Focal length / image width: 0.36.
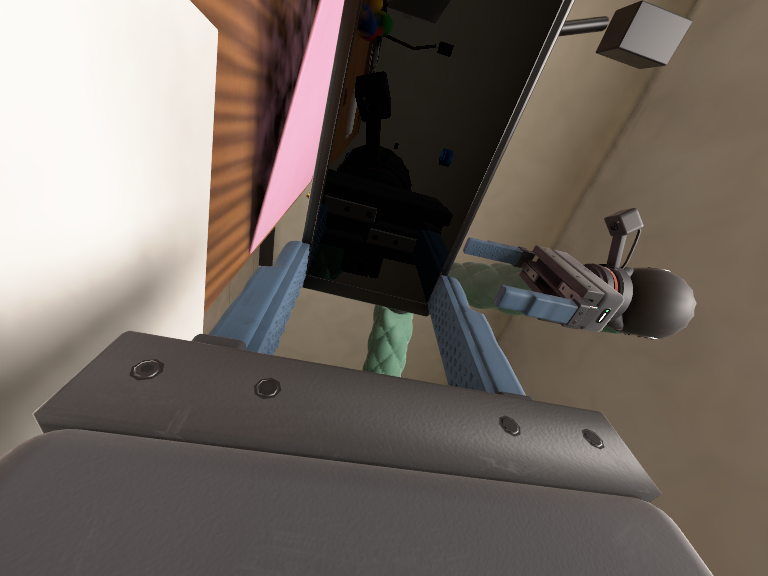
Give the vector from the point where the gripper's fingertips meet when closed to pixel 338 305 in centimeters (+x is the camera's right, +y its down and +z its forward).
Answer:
(-52.7, 21.1, 337.1)

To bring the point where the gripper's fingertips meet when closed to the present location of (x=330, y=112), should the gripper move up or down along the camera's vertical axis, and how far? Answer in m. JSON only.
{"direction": "up", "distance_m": 0.062}

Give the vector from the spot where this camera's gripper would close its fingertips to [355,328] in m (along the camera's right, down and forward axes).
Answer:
(-0.346, 0.505, 3.557)

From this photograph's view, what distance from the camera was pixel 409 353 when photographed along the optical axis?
3953 mm

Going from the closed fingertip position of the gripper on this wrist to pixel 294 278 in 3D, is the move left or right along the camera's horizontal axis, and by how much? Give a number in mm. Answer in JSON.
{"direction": "left", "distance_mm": 29}

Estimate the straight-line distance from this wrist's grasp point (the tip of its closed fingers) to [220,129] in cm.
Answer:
15.4

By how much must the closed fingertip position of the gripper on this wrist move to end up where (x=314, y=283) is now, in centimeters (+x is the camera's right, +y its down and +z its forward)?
(-3.0, 0.3, 0.1)

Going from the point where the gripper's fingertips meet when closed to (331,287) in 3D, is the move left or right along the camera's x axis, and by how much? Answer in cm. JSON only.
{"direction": "left", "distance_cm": 2.1}

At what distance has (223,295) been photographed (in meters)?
2.349

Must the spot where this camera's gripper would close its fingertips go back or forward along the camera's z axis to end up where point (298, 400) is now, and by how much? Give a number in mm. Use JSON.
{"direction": "back", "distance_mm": 97}

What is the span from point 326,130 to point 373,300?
82 millimetres

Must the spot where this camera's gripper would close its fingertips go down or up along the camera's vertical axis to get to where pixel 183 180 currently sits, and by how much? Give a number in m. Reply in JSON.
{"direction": "up", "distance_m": 0.054}

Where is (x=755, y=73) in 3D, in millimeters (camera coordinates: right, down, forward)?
(2199, -1270, 1780)

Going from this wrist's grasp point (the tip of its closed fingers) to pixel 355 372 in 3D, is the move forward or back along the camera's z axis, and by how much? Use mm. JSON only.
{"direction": "back", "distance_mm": 87}

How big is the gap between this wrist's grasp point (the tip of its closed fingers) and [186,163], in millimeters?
122

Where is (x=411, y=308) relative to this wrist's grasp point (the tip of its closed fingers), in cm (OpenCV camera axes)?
(2.1, 1.7, 1.1)

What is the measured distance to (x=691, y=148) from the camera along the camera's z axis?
2.046 metres

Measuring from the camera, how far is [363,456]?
50 millimetres
